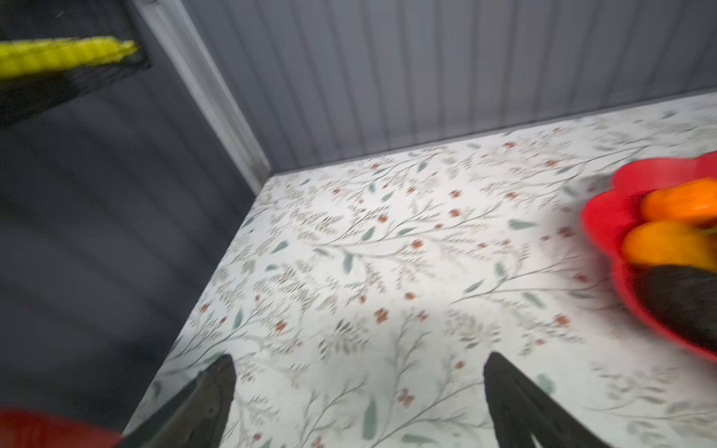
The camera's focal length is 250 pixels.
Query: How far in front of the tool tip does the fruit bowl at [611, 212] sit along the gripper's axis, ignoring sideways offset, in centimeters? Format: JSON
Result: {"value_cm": 16.8}
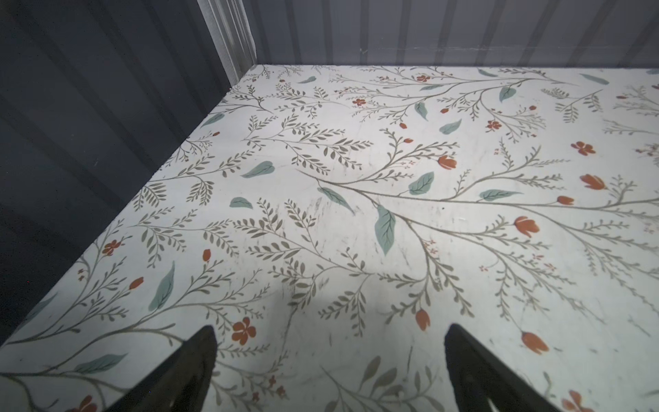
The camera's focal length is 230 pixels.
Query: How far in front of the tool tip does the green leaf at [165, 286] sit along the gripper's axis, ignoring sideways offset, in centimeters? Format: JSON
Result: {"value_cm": 6.2}
